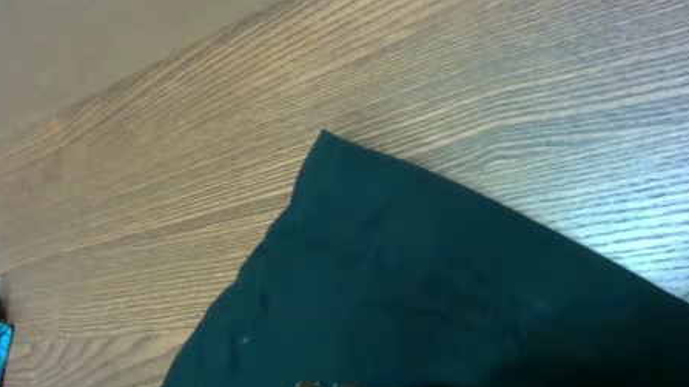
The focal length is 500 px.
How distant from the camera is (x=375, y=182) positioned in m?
0.321

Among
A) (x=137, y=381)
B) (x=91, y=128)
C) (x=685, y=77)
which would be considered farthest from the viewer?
(x=91, y=128)

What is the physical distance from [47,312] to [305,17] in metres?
0.388

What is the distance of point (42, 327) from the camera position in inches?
19.28

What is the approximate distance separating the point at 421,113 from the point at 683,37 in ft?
0.463

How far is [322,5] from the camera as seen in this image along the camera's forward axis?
39.0cm

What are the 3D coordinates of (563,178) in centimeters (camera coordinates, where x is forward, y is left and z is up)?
(27.6, -11.8, 0.8)

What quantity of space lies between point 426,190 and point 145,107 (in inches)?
12.02

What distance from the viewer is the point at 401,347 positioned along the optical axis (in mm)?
291

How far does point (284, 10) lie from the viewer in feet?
1.341

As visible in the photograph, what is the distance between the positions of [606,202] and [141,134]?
39.5 centimetres

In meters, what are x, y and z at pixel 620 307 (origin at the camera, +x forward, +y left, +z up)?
(0.238, -0.131, -0.054)

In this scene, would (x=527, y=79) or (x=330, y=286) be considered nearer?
(x=527, y=79)

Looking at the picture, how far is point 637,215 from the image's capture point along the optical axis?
25.4 centimetres

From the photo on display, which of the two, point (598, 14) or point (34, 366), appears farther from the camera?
point (34, 366)

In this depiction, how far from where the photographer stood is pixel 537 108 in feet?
0.956

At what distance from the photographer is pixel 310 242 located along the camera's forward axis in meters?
0.339

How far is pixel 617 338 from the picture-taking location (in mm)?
235

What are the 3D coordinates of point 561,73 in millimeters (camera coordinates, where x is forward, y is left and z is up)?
(289, -122, 67)

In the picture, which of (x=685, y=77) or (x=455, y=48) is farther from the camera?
(x=455, y=48)

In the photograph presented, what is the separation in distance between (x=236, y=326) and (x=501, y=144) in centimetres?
21.9

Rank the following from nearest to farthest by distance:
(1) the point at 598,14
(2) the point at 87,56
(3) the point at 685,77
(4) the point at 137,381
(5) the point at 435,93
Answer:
(3) the point at 685,77
(1) the point at 598,14
(5) the point at 435,93
(4) the point at 137,381
(2) the point at 87,56

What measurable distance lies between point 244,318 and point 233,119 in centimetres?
16.3
